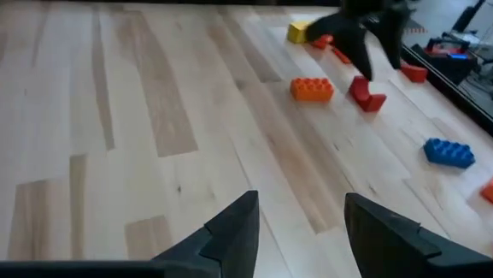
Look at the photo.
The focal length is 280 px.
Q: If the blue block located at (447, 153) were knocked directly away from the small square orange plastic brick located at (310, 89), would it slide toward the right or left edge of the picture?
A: right
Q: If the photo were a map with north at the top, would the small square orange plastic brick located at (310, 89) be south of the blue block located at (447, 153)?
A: no
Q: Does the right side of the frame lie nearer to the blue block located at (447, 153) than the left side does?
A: yes
